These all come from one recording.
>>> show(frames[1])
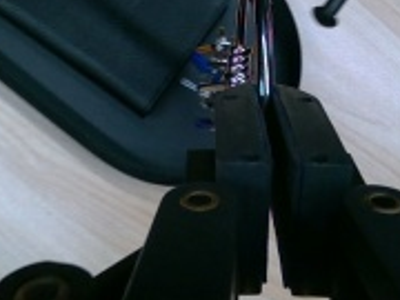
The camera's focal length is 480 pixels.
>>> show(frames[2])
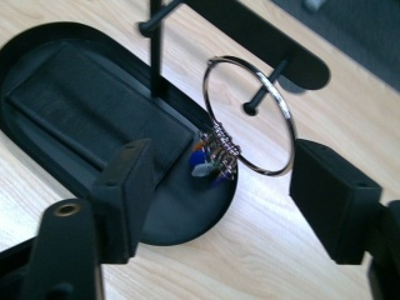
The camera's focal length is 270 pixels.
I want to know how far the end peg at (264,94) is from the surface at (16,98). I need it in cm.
28.0 cm
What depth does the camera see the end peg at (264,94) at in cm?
14.5 cm
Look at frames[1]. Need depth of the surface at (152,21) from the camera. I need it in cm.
31.8 cm
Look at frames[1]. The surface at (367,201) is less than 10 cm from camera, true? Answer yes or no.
yes
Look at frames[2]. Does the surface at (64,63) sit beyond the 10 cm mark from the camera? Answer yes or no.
yes
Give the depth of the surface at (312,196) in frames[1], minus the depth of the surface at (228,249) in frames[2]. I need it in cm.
-21.7 cm
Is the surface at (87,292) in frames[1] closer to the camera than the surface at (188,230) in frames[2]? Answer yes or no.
yes
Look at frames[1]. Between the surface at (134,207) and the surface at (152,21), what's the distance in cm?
12.5 cm
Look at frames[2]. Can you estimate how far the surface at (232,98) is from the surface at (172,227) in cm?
17.5 cm
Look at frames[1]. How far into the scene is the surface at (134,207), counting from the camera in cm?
32.9 cm
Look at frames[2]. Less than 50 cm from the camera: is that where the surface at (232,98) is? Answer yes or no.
yes
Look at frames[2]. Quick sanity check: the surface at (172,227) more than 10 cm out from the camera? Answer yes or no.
yes
